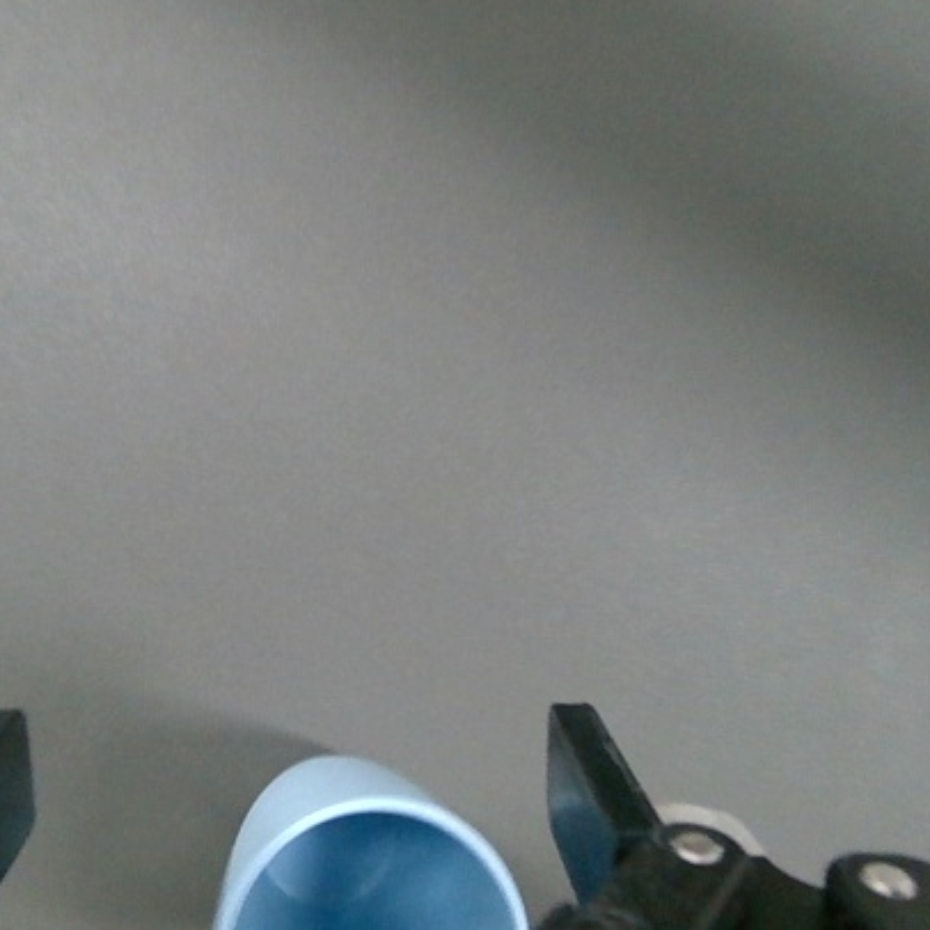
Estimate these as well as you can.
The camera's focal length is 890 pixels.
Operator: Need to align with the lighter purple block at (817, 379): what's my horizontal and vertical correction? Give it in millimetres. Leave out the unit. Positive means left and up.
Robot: No lighter purple block visible
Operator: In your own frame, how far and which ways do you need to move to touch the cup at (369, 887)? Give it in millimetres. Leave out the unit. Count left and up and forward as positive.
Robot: -18, -110, +135
